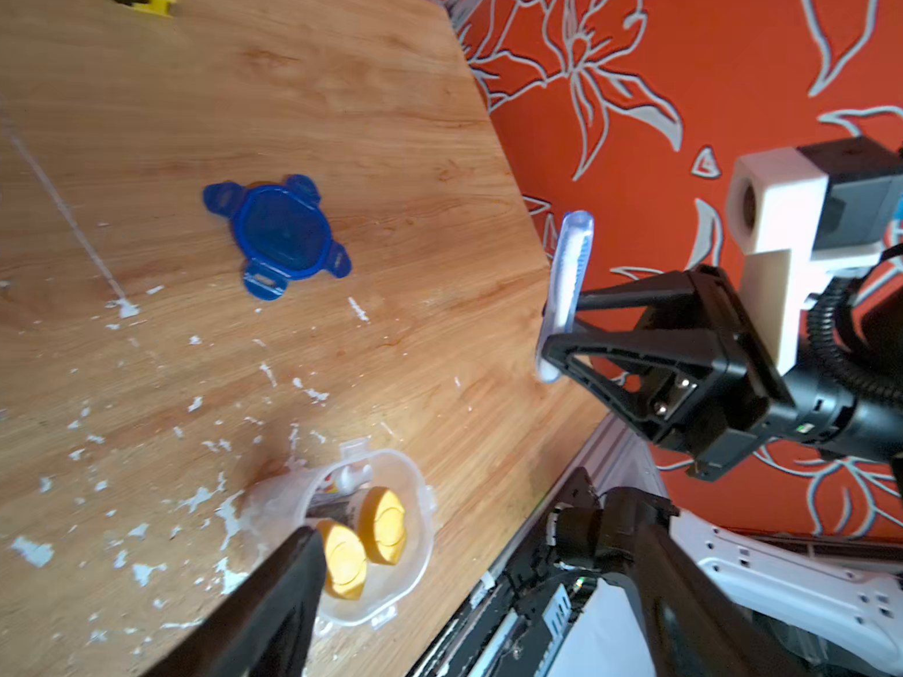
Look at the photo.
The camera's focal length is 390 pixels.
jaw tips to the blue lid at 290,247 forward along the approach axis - 287 mm
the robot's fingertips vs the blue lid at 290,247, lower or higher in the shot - Lower
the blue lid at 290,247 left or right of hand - Left
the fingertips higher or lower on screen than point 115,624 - Higher
